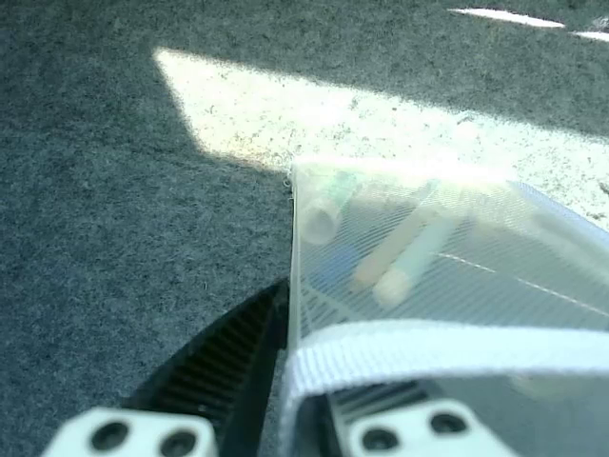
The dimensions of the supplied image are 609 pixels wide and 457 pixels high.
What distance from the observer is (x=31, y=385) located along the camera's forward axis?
0.268m

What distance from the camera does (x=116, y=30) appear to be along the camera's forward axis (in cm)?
29.3

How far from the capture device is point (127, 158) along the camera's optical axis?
283 mm

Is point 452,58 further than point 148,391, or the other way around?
point 452,58

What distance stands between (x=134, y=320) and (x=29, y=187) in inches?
4.43

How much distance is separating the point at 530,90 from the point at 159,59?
0.246 meters

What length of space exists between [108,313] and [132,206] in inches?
2.74

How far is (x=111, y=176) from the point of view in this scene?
28.1 cm

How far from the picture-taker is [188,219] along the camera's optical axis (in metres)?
0.277

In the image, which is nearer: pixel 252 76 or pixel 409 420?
pixel 409 420

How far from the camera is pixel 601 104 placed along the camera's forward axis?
27.9 cm

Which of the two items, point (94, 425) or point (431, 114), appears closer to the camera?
point (94, 425)

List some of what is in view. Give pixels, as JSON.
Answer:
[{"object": "pouch", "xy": [447, 276]}]

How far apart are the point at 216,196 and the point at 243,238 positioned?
33 millimetres

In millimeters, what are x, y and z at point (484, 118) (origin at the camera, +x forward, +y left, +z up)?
(280, -116, 71)

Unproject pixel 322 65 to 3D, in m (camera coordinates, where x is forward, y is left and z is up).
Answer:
(0.286, -0.011, 0.108)

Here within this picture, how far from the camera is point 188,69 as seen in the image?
28.8 centimetres

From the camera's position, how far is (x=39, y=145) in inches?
11.23
